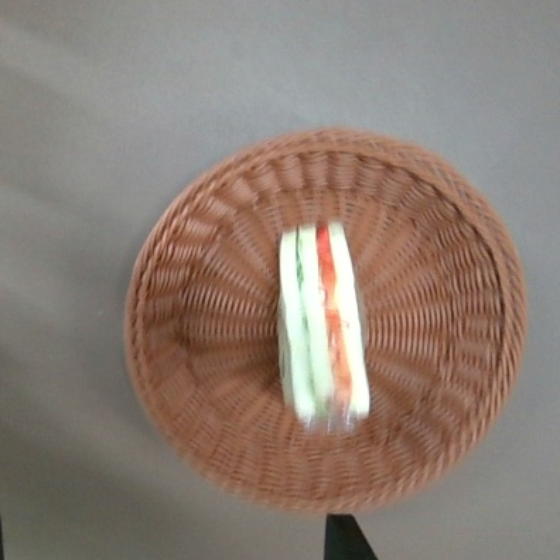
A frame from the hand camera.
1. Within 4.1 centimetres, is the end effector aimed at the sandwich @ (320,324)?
nope
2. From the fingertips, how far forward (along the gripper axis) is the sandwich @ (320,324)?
20.9 centimetres forward.
